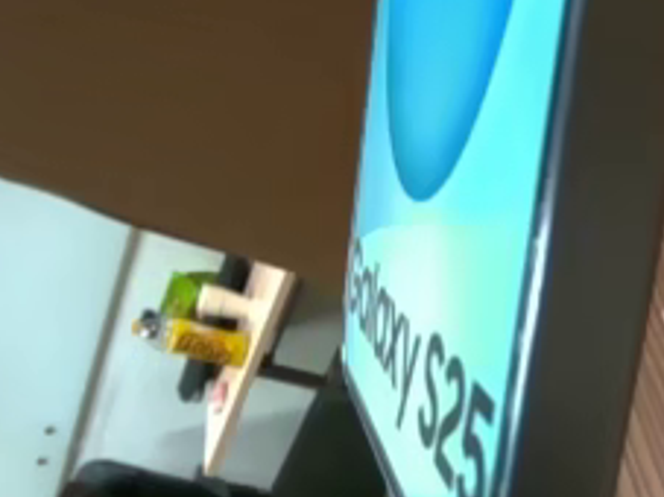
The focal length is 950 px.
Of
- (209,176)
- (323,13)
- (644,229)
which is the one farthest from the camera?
(209,176)

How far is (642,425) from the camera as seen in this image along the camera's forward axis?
1.478 feet

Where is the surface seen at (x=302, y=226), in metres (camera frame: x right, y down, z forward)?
(-0.025, -0.018, 0.867)

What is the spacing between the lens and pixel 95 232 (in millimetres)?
1934

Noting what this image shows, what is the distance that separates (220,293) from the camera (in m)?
1.833

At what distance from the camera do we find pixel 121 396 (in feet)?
6.752

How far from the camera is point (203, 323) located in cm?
182.8

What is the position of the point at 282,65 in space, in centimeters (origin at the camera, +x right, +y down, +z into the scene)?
(-3.9, -14.8, 79.5)

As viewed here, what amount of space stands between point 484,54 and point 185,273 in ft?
6.194

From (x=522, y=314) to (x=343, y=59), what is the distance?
76.3 cm

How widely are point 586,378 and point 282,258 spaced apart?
2.730ft

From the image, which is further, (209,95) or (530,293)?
(209,95)

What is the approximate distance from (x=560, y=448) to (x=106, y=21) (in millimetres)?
754

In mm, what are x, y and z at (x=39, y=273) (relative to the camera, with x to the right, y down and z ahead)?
(-581, 53, 1952)

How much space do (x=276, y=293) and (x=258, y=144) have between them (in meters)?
0.919

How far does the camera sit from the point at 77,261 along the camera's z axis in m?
1.948

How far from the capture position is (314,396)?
210.4 cm

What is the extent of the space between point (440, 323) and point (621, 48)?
0.027 metres

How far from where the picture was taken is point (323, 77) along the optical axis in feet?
2.635

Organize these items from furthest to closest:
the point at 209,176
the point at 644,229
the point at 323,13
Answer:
the point at 209,176 > the point at 323,13 > the point at 644,229

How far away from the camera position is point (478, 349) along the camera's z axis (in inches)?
2.36

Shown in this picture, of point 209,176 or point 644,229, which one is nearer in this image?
point 644,229

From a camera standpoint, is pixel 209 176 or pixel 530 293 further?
pixel 209 176
